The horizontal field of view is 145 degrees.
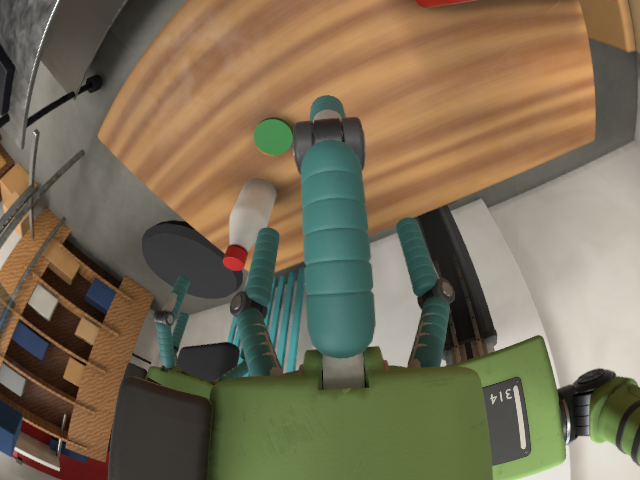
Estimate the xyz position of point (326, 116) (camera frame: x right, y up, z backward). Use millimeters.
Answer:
(2, 35, -66)

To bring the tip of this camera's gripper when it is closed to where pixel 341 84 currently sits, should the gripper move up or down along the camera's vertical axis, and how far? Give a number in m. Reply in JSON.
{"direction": "up", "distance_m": 0.159}

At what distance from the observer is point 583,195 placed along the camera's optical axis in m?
0.85

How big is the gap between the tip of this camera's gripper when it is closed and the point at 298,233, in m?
0.30

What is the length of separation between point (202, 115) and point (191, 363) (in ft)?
2.96

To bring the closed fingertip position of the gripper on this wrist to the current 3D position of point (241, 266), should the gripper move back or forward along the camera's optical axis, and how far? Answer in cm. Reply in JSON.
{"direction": "forward", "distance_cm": 14.5}

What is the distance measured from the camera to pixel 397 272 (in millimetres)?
1275

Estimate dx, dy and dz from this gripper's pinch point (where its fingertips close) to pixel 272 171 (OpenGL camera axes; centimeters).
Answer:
(-7.5, 7.8, -21.4)

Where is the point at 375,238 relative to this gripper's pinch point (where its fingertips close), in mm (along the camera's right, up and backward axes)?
(326, -10, -1370)

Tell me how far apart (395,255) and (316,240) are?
1.37 metres

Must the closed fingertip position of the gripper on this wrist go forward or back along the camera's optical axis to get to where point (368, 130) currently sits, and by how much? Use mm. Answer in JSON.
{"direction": "forward", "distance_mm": 162}

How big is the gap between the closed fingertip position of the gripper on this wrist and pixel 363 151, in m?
0.08

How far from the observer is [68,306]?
1.47m

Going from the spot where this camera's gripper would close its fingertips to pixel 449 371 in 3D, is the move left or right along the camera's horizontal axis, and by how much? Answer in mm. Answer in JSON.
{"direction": "right", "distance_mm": 18}

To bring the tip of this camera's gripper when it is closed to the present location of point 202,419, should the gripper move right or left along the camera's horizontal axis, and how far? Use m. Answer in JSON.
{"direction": "left", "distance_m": 0.032}

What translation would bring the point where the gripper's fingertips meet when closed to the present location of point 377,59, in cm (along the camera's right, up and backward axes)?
(5.6, 18.1, -9.5)

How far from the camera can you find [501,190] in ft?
3.81

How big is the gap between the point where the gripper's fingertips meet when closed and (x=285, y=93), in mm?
208

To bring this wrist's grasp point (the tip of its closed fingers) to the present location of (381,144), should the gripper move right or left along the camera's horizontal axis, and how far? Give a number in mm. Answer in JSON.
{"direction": "right", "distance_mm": 71}

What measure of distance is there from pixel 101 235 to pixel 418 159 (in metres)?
2.46
